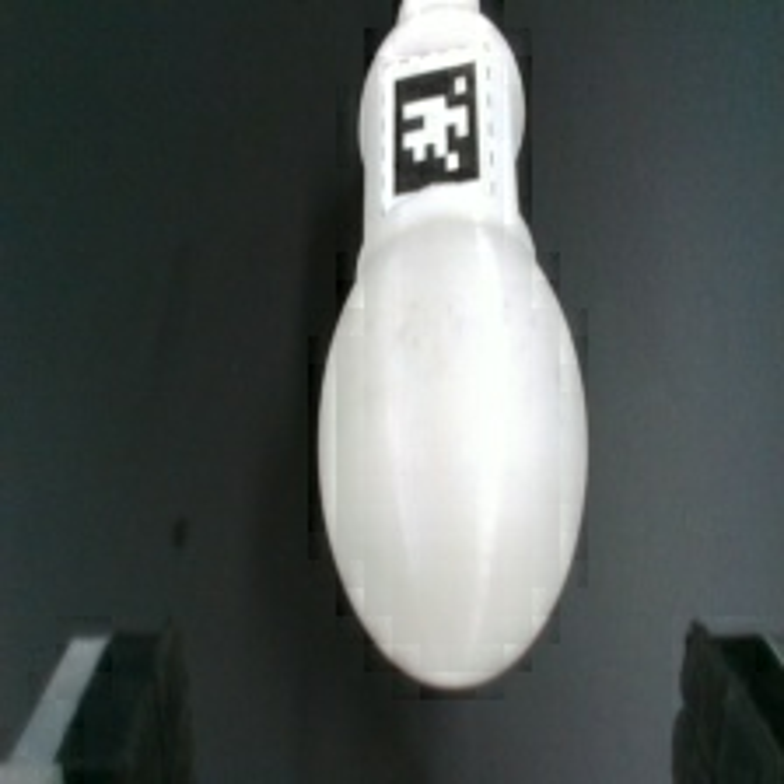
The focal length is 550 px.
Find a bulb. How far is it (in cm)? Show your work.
Location: (449, 421)
Opposite edges: (330, 344), (572, 344)
Size in the image = 572 - 330 = 242 px
Real size ~ 5.1 cm
Depth = focal length * real size / size in the image = 550 * 5.1 / 242 = 11.6 cm
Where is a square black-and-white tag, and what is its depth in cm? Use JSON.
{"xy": [439, 131], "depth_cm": 13.0}
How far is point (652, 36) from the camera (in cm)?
18.7
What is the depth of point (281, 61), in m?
0.181
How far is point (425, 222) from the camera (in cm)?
11.9
